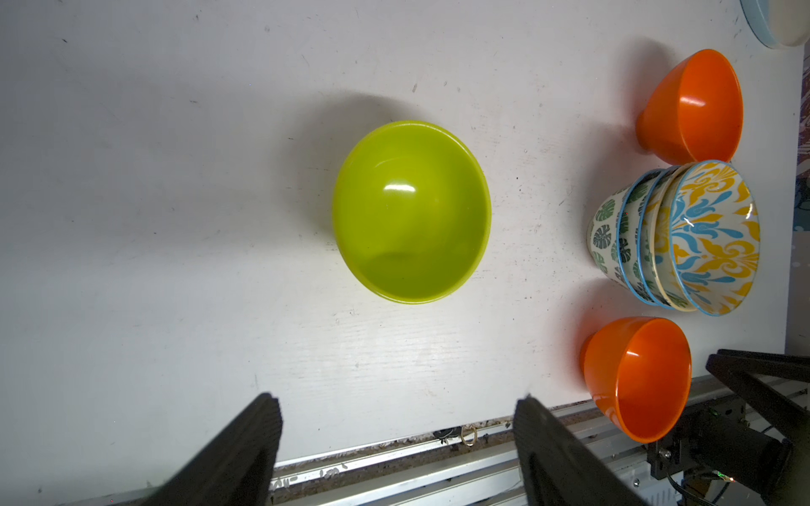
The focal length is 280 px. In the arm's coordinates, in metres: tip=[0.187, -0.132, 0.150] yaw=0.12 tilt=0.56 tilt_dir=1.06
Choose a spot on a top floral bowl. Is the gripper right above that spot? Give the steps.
Top floral bowl: at (713, 215)
Spot straight below the gripper: (340, 311)
Error right in the image ≈ 0.336 m
Error up in the image ≈ 0.073 m
Image right, in the arm's axes = (cos(yaw), sin(yaw)) = (cos(0.12), sin(0.12)) = (0.993, 0.120)
Image up, in the arm's axes = (-sin(yaw), cos(yaw)) = (-0.120, 0.993)
Move = error right × image right + error up × image up = 0.336 × (0.993, 0.120) + 0.073 × (-0.120, 0.993) = (0.325, 0.113) m
New position = tip + move = (0.187, -0.132) + (0.325, 0.113) = (0.512, -0.019) m
Distance to move = √(0.325² + 0.113²) = 0.344 m
Lined up (within 0.02 m)? 0.344 ≥ 0.02, so no
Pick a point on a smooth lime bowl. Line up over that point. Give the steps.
Smooth lime bowl: at (411, 209)
Spot straight below the gripper: (340, 311)
Error right in the image ≈ 0.055 m
Error up in the image ≈ 0.076 m
Image right, in the arm's axes = (cos(yaw), sin(yaw)) = (cos(0.12), sin(0.12)) = (0.993, 0.120)
Image up, in the arm's axes = (-sin(yaw), cos(yaw)) = (-0.120, 0.993)
Move = error right × image right + error up × image up = 0.055 × (0.993, 0.120) + 0.076 × (-0.120, 0.993) = (0.045, 0.082) m
New position = tip + move = (0.187, -0.132) + (0.045, 0.082) = (0.232, -0.050) m
Distance to move = √(0.045² + 0.082²) = 0.094 m
Lined up before moving (within 0.02 m)? 0.094 ≥ 0.02, so no
